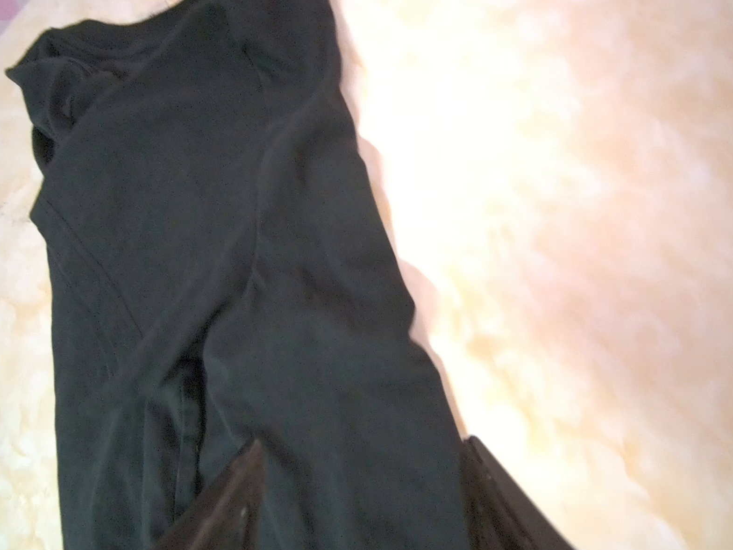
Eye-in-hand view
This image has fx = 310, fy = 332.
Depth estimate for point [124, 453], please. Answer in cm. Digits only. 20.1
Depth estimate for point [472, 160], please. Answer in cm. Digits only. 18.9
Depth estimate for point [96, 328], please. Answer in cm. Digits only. 21.4
